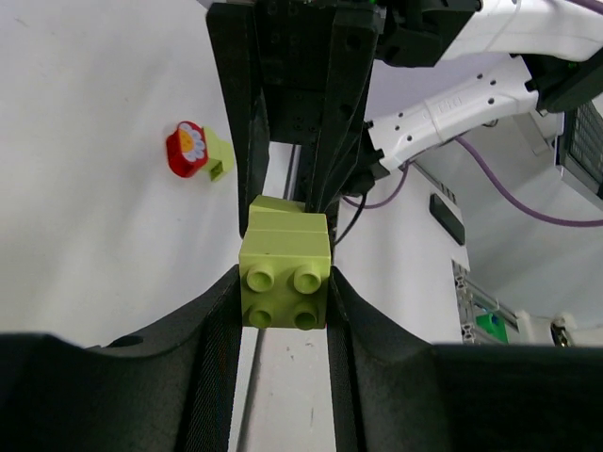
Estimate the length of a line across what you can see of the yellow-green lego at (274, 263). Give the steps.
Real span ≈ 3.1 cm
Edge pixels: (239, 261), (330, 267)
Apparent span = √((330 − 239)² + (267 − 261)²) = 91 px
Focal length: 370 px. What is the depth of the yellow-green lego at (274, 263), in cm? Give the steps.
Distance = focal length × real span ÷ apparent span = 370 × 3.1 ÷ 91 = 12.6 cm
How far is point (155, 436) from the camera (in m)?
0.06
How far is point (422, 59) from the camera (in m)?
0.28
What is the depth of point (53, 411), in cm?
3.8
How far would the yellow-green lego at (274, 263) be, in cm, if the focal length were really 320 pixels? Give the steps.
Distance = focal length × real span ÷ apparent span = 320 × 3.1 ÷ 91 = 10.9 cm
